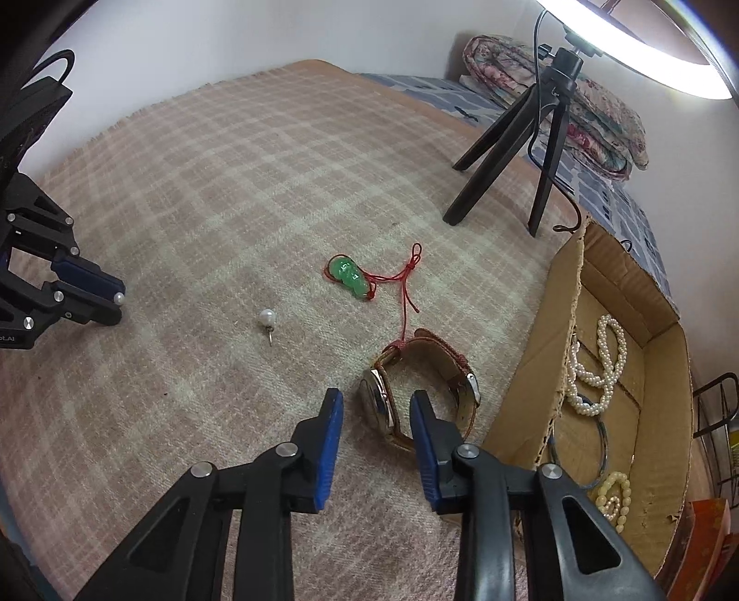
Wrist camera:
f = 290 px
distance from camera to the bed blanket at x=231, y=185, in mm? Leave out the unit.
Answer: 189
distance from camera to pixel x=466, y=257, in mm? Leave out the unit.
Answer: 206
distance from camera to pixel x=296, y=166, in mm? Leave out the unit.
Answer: 216
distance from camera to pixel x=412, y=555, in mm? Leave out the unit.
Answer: 102
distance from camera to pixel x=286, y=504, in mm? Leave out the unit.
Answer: 61
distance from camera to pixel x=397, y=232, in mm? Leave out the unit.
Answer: 199
